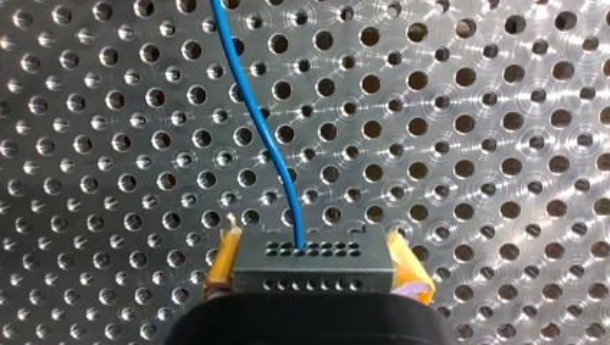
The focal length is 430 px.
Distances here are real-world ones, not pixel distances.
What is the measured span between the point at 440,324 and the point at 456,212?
13.2 cm

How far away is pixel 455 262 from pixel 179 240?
13.5 cm

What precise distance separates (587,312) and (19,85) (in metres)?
0.29

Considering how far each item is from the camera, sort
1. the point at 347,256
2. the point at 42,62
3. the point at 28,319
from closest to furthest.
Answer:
the point at 347,256 → the point at 42,62 → the point at 28,319

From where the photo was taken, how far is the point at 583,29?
0.18m

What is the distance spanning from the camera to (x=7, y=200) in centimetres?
22.3

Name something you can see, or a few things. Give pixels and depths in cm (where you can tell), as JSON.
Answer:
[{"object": "blue cable", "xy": [263, 128]}, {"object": "perforated table", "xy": [468, 108], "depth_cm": 19.1}]

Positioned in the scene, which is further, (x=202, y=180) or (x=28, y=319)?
(x=28, y=319)

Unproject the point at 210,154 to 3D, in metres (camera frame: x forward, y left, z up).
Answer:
(0.207, 0.046, 0.014)

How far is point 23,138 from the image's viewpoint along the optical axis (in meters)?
0.21

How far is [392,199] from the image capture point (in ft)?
0.66

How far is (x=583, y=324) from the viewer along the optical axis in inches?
8.04

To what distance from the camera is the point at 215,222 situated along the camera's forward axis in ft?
0.71

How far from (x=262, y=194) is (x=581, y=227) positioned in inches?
5.78

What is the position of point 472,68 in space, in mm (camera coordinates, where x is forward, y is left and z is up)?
(187, -71, 50)

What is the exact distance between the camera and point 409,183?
20.0 centimetres

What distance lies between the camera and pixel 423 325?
7.7 centimetres

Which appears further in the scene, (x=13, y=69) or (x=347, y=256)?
(x=13, y=69)
